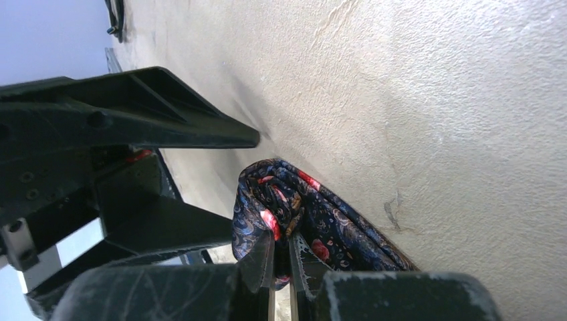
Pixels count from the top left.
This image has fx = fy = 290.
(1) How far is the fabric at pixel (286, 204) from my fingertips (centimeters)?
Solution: 1.8
